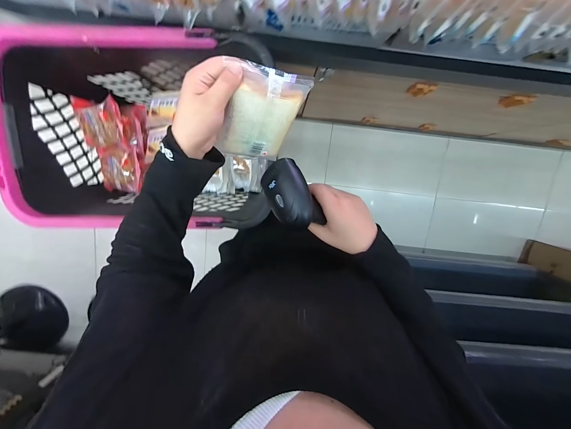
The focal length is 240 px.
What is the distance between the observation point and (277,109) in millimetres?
291

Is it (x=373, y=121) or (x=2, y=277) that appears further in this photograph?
(x=2, y=277)

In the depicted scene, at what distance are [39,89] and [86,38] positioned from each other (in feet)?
0.729

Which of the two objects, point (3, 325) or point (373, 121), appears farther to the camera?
point (3, 325)

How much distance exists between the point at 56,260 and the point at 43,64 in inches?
70.85

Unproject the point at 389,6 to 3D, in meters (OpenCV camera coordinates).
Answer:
(0.150, -0.302, 0.352)

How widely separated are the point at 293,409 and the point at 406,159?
146.5cm

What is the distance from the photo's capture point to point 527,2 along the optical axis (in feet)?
1.060

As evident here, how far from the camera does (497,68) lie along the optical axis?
0.538 m

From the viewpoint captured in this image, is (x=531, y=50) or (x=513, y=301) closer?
(x=531, y=50)

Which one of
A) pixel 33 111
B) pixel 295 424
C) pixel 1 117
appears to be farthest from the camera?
pixel 33 111

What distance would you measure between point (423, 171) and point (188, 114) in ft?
4.807

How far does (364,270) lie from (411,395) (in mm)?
140

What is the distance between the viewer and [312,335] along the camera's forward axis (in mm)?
228

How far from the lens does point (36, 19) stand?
1.726 ft

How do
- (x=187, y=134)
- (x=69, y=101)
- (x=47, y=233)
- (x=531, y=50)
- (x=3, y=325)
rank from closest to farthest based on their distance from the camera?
(x=187, y=134) < (x=531, y=50) < (x=69, y=101) < (x=3, y=325) < (x=47, y=233)

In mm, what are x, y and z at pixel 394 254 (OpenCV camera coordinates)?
(153, 57, 340)

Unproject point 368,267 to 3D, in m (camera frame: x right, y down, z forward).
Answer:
(0.110, 0.070, 0.322)

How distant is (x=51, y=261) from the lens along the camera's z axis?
68.11 inches

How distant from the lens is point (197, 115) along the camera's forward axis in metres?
0.256

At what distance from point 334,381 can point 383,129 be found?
4.013ft

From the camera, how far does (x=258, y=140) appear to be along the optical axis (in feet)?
1.080

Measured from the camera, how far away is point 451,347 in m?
0.297
